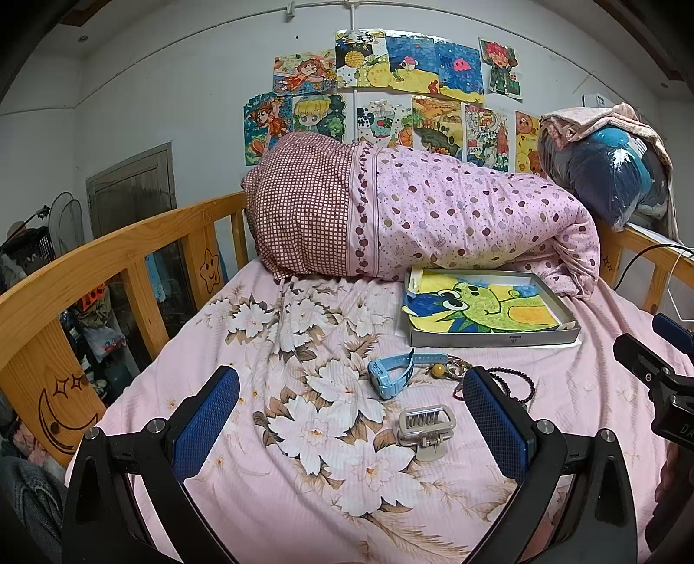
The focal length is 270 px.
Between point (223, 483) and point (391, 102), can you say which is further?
point (391, 102)

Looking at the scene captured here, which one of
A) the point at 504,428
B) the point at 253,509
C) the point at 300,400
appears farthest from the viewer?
the point at 300,400

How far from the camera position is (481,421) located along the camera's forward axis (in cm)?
8.5

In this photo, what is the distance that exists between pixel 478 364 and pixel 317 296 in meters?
0.353

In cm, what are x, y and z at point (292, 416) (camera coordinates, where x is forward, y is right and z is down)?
(29.2, -6.8, 14.9)

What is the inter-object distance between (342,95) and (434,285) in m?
1.014

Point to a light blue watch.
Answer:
(391, 373)

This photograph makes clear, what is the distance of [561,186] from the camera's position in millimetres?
655

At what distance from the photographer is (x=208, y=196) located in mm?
1202

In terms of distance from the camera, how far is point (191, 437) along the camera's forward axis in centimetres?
6.4

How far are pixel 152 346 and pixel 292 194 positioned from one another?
446 mm

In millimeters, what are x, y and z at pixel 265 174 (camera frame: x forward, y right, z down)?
(631, -218, -311)

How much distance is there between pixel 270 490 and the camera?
19.9cm

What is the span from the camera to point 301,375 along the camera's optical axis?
0.340 m

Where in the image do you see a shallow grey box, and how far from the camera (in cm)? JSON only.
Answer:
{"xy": [495, 336], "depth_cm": 38.5}

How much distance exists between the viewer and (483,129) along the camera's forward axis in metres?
1.039

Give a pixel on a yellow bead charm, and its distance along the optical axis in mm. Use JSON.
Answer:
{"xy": [438, 370], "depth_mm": 345}

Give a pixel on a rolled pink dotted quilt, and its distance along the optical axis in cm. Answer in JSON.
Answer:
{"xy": [434, 213], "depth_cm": 54.7}

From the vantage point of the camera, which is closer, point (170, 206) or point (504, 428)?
point (504, 428)

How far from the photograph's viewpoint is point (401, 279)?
62.9 cm

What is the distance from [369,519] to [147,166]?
176.9 centimetres
